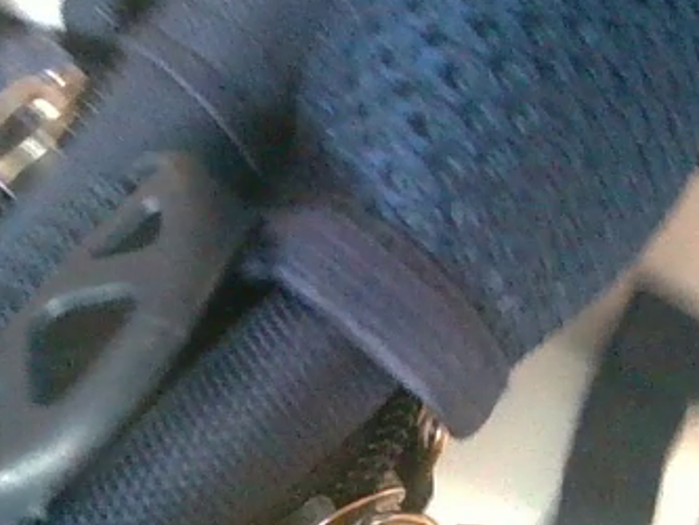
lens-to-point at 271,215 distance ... 7.2 cm.
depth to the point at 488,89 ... 7.4 cm.
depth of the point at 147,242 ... 6.8 cm.
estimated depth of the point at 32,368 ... 6.5 cm.
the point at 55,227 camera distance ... 8.1 cm.
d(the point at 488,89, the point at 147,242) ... 3.2 cm.
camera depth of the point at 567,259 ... 8.0 cm.
